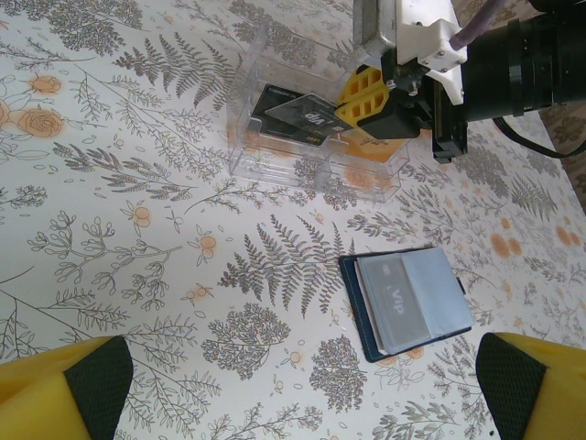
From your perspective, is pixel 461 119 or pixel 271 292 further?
pixel 271 292

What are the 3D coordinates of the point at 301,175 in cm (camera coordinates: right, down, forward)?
(0.6, -4.9, 38.9)

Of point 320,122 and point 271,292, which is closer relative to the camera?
point 271,292

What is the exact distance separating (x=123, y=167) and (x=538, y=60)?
306 mm

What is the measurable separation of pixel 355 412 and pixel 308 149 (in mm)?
258

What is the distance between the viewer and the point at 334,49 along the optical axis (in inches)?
20.72

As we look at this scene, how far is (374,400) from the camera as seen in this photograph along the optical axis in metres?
0.318

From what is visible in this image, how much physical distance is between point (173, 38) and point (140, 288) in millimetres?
273

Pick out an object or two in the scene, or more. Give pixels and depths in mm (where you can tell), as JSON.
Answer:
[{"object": "pale card", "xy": [394, 298], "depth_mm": 366}, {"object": "clear box", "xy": [284, 160]}, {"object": "dark card", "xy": [307, 115], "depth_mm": 332}]

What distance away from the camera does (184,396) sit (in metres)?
0.248

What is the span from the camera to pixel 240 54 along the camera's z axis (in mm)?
422

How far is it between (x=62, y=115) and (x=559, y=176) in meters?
0.884

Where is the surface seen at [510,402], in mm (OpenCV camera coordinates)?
(49, 41, 80)

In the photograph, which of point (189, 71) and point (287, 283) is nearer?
point (287, 283)

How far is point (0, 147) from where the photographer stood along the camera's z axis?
25.7 centimetres

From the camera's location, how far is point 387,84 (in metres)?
0.208

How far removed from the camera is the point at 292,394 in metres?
0.285

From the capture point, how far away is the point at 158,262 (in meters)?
0.278
